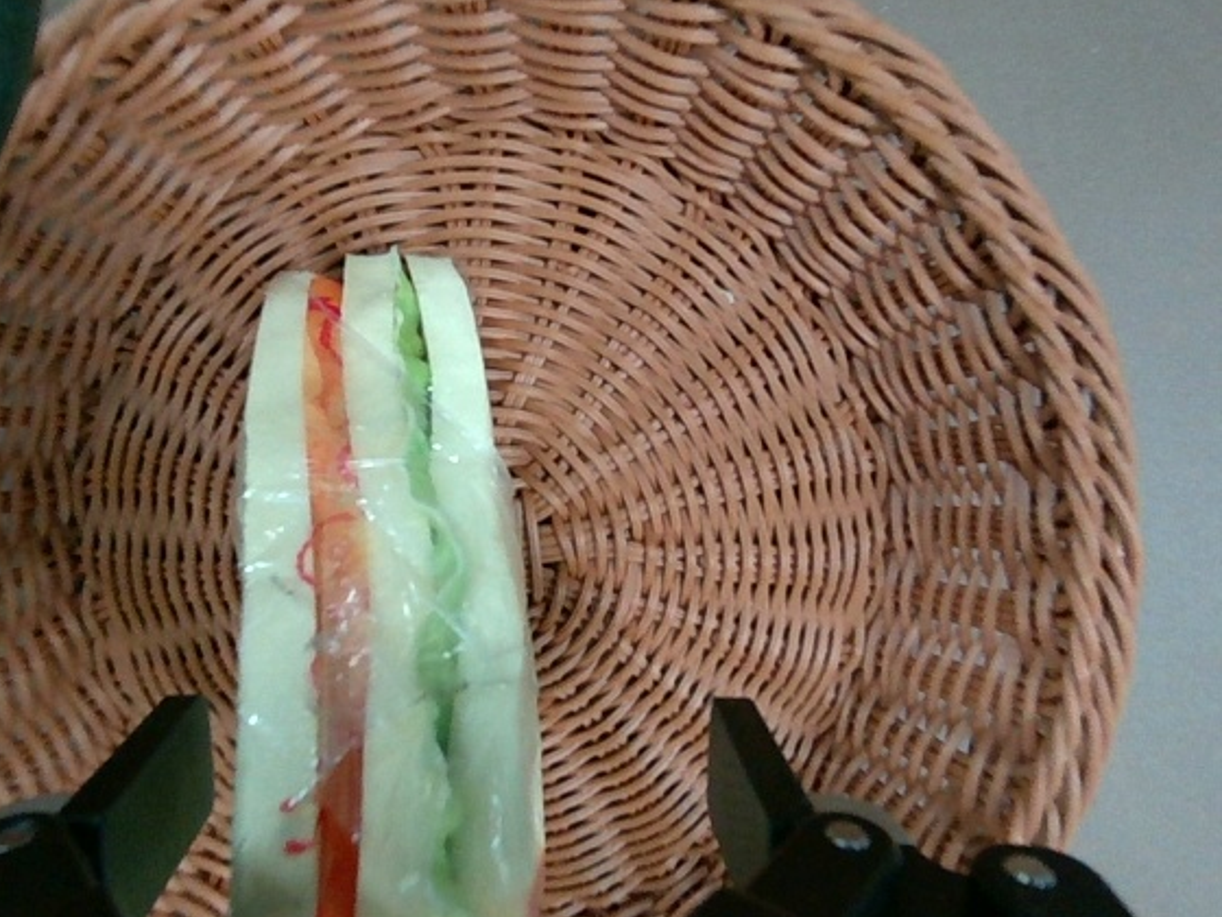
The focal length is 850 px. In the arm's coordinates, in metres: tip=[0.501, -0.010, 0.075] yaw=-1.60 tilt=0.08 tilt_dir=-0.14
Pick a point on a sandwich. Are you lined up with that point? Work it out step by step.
Sandwich: at (385, 560)
Spot straight below the gripper: (466, 710)
Offset right in the picture ≈ -0.013 m
Offset up in the picture ≈ 0.033 m
Picture right, in the arm's axes = (cos(yaw), sin(yaw)) = (cos(-1.60), sin(-1.60)) = (-0.029, -1.000)
Picture up, in the arm's axes = (-sin(yaw), cos(yaw)) = (1.000, -0.029)
Move = offset right × picture right + offset up × picture up = -0.013 × (-0.029, -1.000) + 0.033 × (1.000, -0.029) = (0.033, 0.012) m
New position = tip + move = (0.501, -0.010) + (0.033, 0.012) = (0.534, 0.002) m
Distance to move = √(0.033² + 0.012²) = 0.035 m
Lined up (within 0.02 m)? 0.035 ≥ 0.02, so no
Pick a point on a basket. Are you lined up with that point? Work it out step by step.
Basket: at (806, 341)
Spot straight below the gripper: (466, 710)
Offset right in the picture ≈ 0.085 m
Offset up in the picture ≈ 0.072 m
Picture right, in the arm's axes = (cos(yaw), sin(yaw)) = (cos(-1.60), sin(-1.60)) = (-0.029, -1.000)
Picture up, in the arm's axes = (-sin(yaw), cos(yaw)) = (1.000, -0.029)
Move = offset right × picture right + offset up × picture up = 0.085 × (-0.029, -1.000) + 0.072 × (1.000, -0.029) = (0.070, -0.087) m
New position = tip + move = (0.501, -0.010) + (0.070, -0.087) = (0.571, -0.097) m
Distance to move = √(0.070² + (-0.087)²) = 0.112 m
Lined up (within 0.02 m)? 0.112 ≥ 0.02, so no
